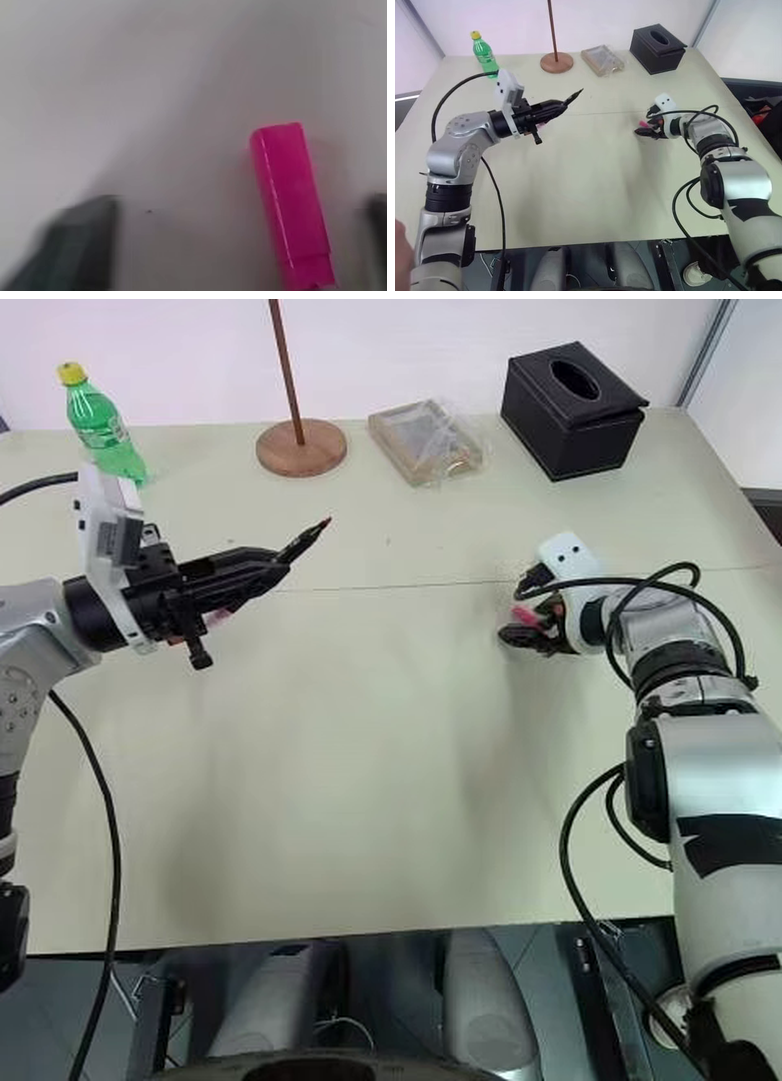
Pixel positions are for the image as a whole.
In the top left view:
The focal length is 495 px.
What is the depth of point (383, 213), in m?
0.09
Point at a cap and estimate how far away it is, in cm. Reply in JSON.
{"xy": [292, 206], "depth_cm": 9.2}
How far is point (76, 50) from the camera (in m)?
0.12
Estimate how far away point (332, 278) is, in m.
0.09
